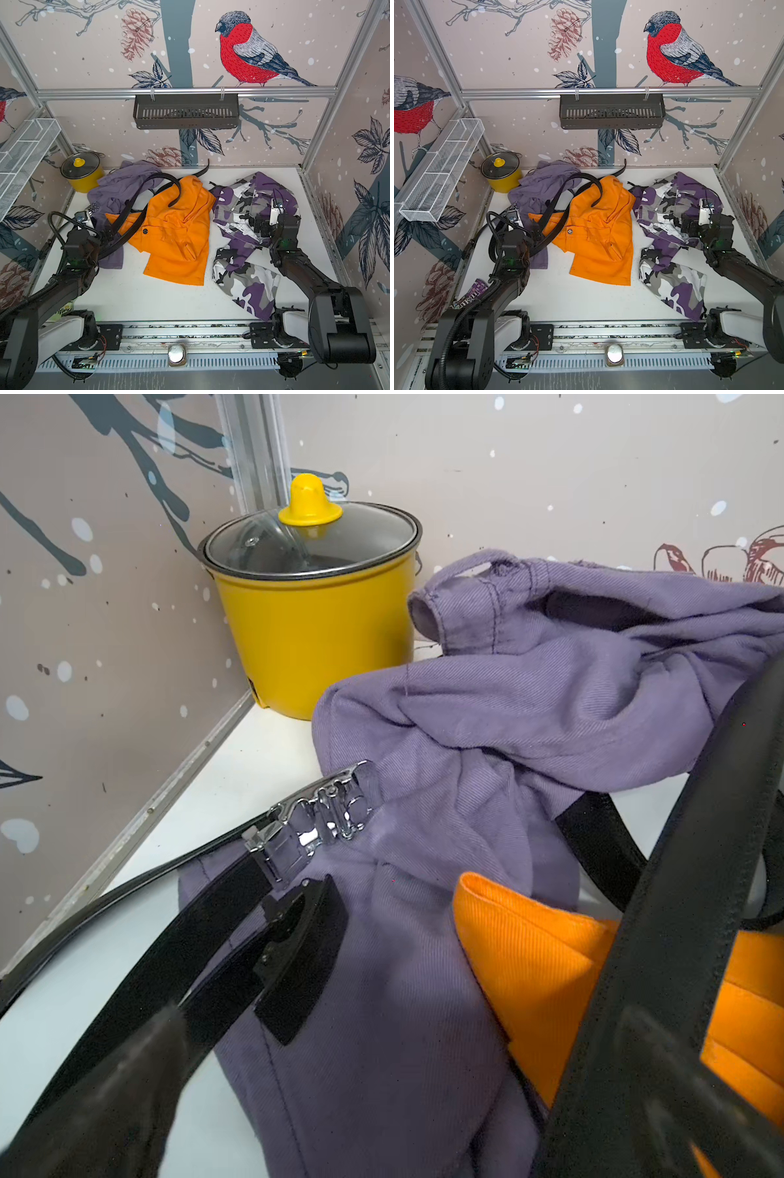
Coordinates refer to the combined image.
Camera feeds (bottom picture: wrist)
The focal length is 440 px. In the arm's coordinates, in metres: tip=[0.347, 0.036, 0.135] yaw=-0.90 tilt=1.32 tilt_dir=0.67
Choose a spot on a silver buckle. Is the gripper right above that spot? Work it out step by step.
Silver buckle: at (316, 815)
Going straight down, the gripper lands at: (402, 1149)
Gap right in the picture ≈ -0.046 m
Gap up in the picture ≈ 0.138 m
Picture right, in the arm's axes = (cos(yaw), sin(yaw)) = (cos(-0.90), sin(-0.90)) = (0.622, -0.783)
Picture up, in the arm's axes = (-sin(yaw), cos(yaw)) = (0.783, 0.622)
Move = gap right × picture right + gap up × picture up = -0.046 × (0.622, -0.783) + 0.138 × (0.783, 0.622) = (0.079, 0.122) m
Goal = tip + move = (0.347, 0.036) + (0.079, 0.122) = (0.426, 0.158) m
Distance to move = √(0.079² + 0.122²) = 0.145 m
Lined up (within 0.02 m)? 0.145 ≥ 0.02, so no
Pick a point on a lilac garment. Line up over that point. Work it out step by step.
Lilac garment: at (519, 698)
Going straight down, the gripper lands at: (402, 1149)
Gap right in the picture ≈ 0.070 m
Gap up in the picture ≈ 0.177 m
Picture right, in the arm's axes = (cos(yaw), sin(yaw)) = (cos(-0.90), sin(-0.90)) = (0.622, -0.783)
Picture up, in the arm's axes = (-sin(yaw), cos(yaw)) = (0.783, 0.622)
Move = gap right × picture right + gap up × picture up = 0.070 × (0.622, -0.783) + 0.177 × (0.783, 0.622) = (0.182, 0.055) m
Goal = tip + move = (0.347, 0.036) + (0.182, 0.055) = (0.529, 0.091) m
Distance to move = √(0.182² + 0.055²) = 0.190 m
Already lined up (within 0.02 m)? 0.190 ≥ 0.02, so no
